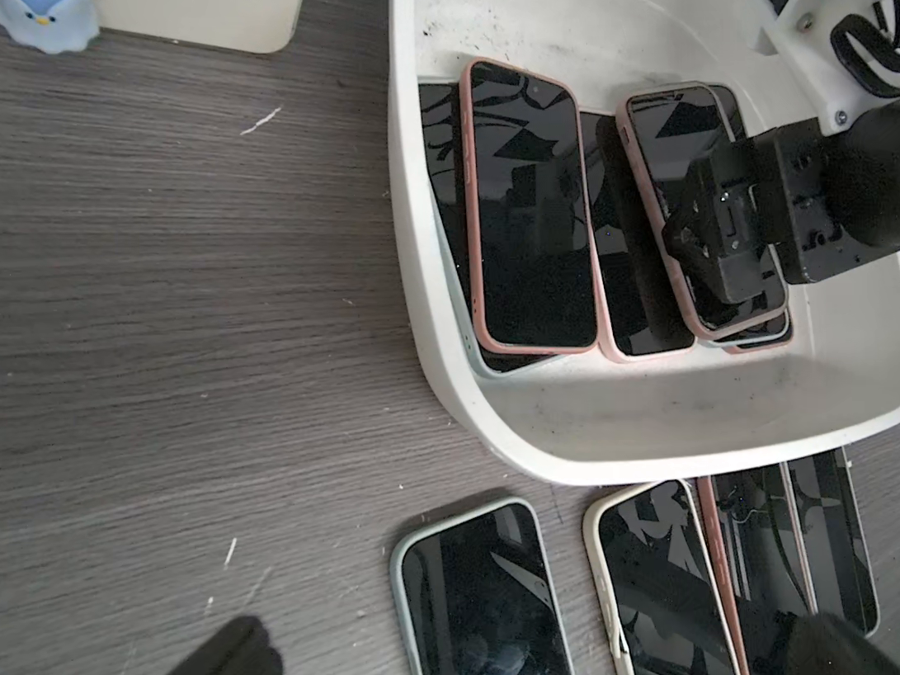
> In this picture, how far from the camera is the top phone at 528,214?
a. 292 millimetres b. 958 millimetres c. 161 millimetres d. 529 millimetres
a.
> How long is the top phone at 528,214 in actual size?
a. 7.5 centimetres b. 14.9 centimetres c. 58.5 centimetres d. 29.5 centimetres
b.
